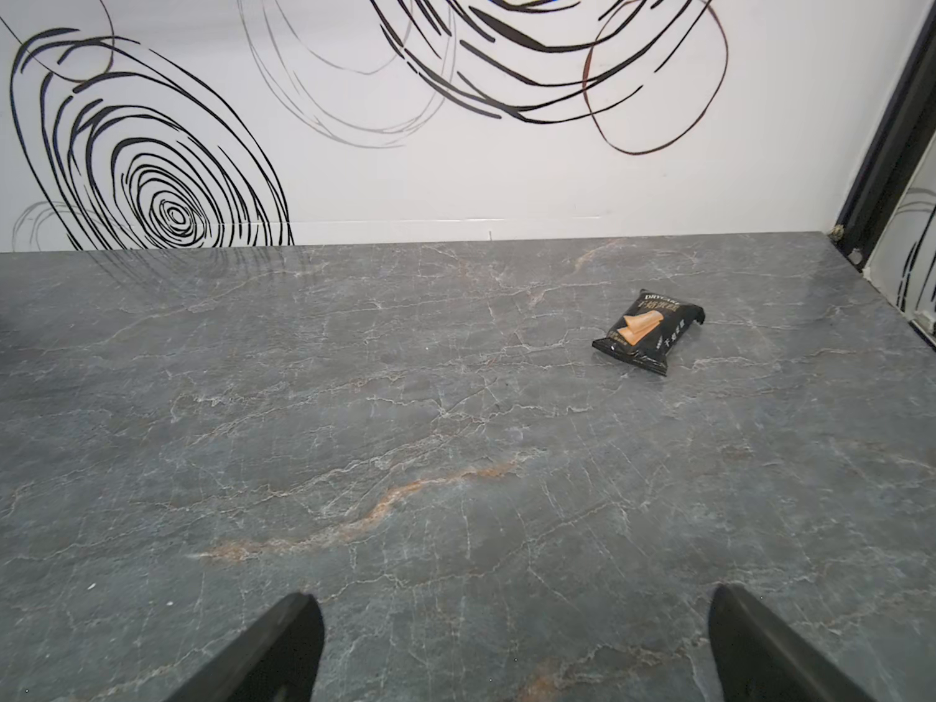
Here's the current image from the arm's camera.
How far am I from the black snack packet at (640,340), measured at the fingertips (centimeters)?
~21.8 cm
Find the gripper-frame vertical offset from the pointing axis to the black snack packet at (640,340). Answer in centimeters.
down 2.1 cm
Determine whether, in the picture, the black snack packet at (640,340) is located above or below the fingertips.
above
